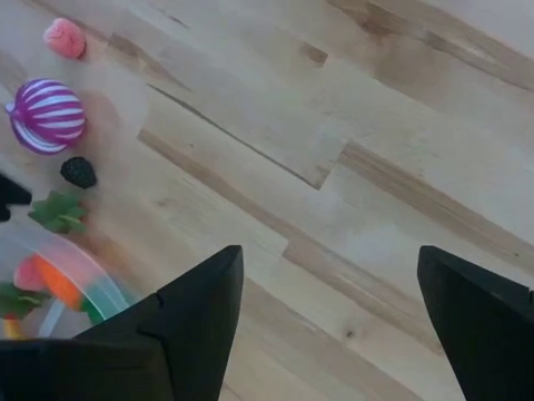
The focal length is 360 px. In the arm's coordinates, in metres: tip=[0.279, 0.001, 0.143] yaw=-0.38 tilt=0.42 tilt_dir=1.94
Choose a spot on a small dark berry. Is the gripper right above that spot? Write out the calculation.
Small dark berry: pixel (78, 173)
Going straight down, the gripper lands at: (385, 214)
Error right in the image ≈ -0.246 m
Error up in the image ≈ 0.028 m
Image right, in the arm's axes = (cos(yaw), sin(yaw)) = (cos(-0.38), sin(-0.38)) = (0.929, -0.371)
Image up, in the arm's axes = (-sin(yaw), cos(yaw)) = (0.371, 0.929)
Move = error right × image right + error up × image up = -0.246 × (0.929, -0.371) + 0.028 × (0.371, 0.929) = (-0.218, 0.117) m
Target = tip + move = (0.279, 0.001) + (-0.218, 0.117) = (0.061, 0.118) m
Length of the move = √((-0.218)² + 0.117²) = 0.247 m
Lined up (within 0.02 m)? 0.247 ≥ 0.02, so no
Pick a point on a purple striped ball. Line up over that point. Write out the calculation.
Purple striped ball: pixel (48, 114)
Going straight down, the gripper lands at: (385, 214)
Error right in the image ≈ -0.246 m
Error up in the image ≈ 0.072 m
Image right, in the arm's axes = (cos(yaw), sin(yaw)) = (cos(-0.38), sin(-0.38)) = (0.929, -0.371)
Image up, in the arm's axes = (-sin(yaw), cos(yaw)) = (0.371, 0.929)
Move = error right × image right + error up × image up = -0.246 × (0.929, -0.371) + 0.072 × (0.371, 0.929) = (-0.202, 0.158) m
Target = tip + move = (0.279, 0.001) + (-0.202, 0.158) = (0.077, 0.159) m
Length of the move = √((-0.202)² + 0.158²) = 0.256 m
Lined up already (within 0.02 m)? 0.256 ≥ 0.02, so no
